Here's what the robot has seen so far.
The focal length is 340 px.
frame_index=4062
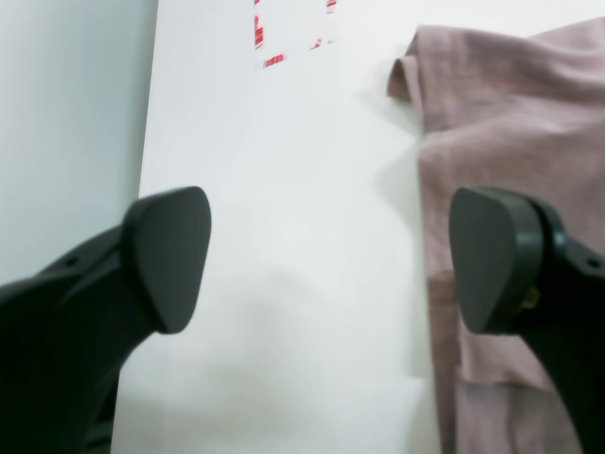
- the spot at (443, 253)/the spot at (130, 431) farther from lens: The spot at (130, 431).
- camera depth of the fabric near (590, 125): 6.3 in.
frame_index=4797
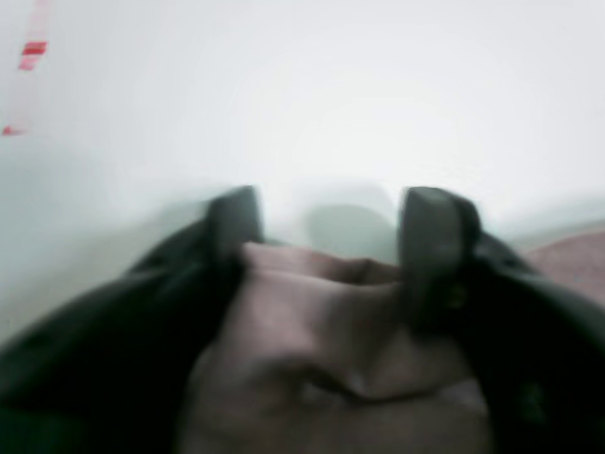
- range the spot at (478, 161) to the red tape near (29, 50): 7.2 in.
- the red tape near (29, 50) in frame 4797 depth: 5.8 in.
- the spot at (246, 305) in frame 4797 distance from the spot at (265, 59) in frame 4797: 3.9 in.
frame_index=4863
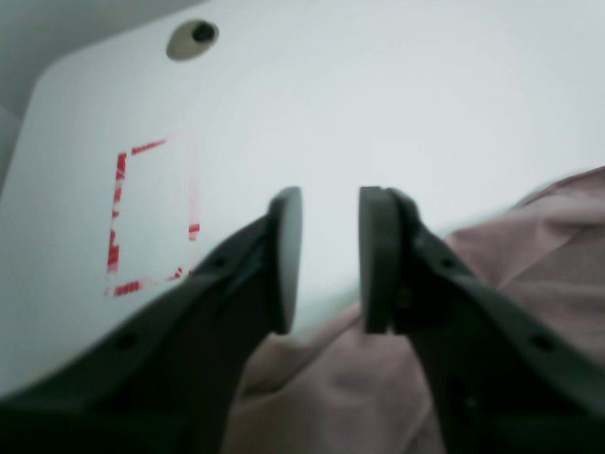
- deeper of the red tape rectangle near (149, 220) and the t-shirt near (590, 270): The red tape rectangle.
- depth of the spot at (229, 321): 3.2 in.
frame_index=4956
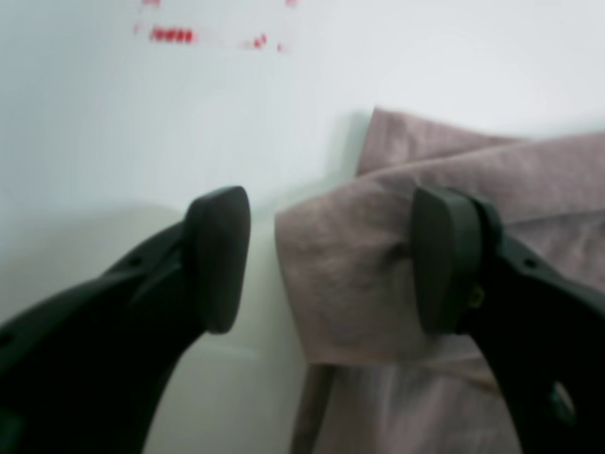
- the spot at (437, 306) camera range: 3.3 in.
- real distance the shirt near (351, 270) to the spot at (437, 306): 1.3 in.
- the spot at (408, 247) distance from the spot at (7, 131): 7.5 in.
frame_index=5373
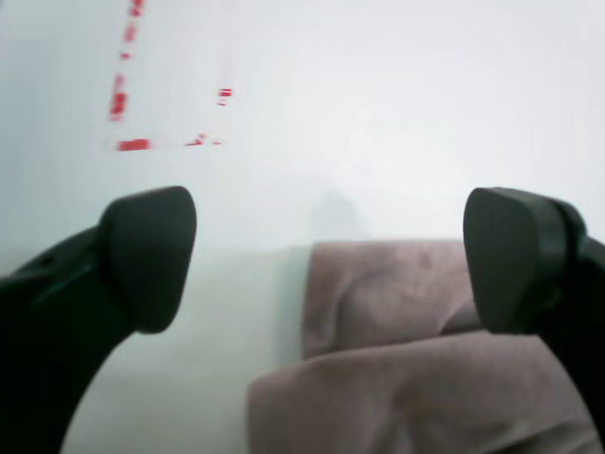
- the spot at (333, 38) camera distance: 9.1 in.
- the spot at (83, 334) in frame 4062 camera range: 2.6 in.
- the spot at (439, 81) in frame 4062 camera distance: 8.4 in.
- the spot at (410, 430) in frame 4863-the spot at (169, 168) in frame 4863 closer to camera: The spot at (410, 430) in frame 4863.
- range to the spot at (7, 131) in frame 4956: 6.8 in.
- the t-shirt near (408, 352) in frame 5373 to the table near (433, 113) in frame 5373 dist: 5.4 in.
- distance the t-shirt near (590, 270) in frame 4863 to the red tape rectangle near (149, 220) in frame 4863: 12.7 in.
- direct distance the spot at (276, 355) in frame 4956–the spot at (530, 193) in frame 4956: 4.2 in.
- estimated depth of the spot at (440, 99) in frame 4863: 10.3 in.
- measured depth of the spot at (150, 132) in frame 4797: 5.2 in.
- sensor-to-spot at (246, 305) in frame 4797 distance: 3.9 in.
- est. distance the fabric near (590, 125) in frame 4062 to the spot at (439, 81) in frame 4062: 3.5 in.
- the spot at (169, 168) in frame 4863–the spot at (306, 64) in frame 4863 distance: 6.5 in.
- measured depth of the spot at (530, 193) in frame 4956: 4.3 in.
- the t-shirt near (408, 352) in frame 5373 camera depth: 5.7 in.
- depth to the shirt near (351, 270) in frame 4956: 4.4 in.
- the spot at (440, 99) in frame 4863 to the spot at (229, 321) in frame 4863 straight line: 9.9 in.
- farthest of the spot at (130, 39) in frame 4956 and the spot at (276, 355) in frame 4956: The spot at (130, 39) in frame 4956.
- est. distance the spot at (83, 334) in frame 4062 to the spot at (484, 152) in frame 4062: 7.8 in.
